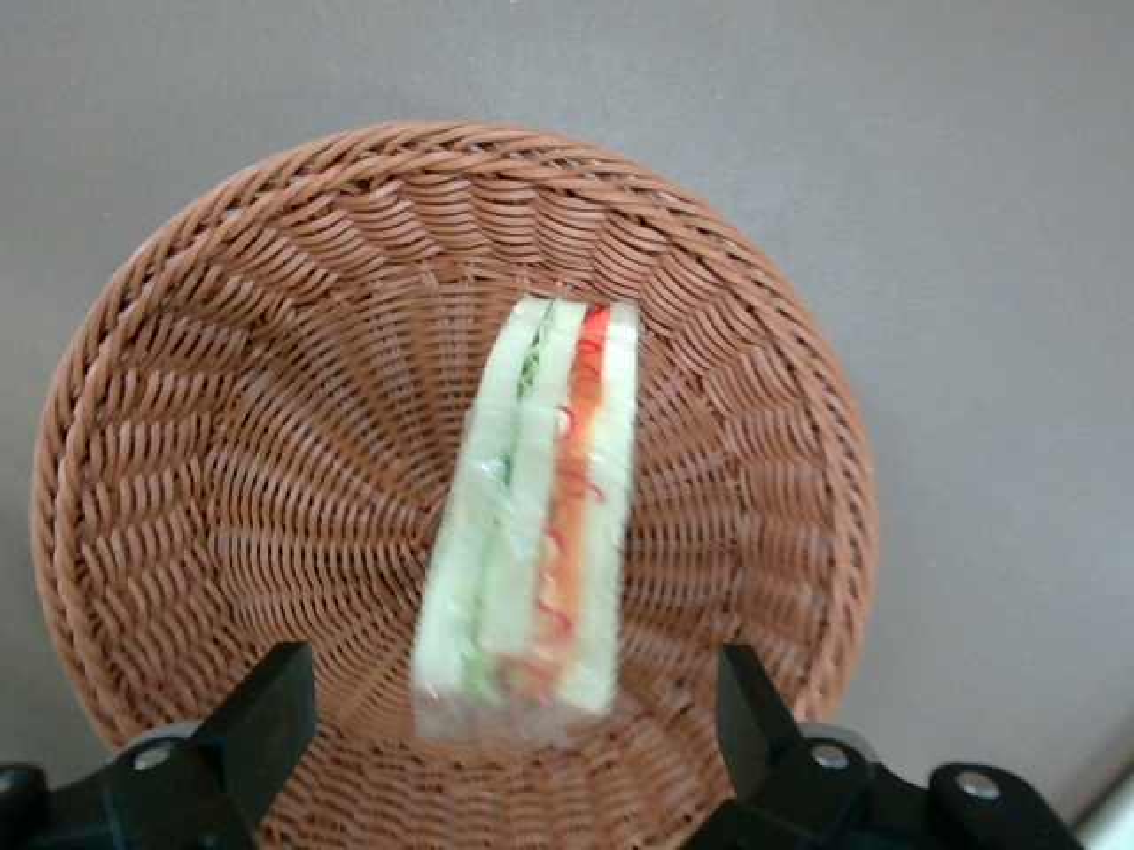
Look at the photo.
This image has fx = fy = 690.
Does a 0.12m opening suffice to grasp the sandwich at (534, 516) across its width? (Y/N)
Y.
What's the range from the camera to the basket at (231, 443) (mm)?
Roughly 276mm.
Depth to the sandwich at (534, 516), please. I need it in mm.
Roughly 194mm.
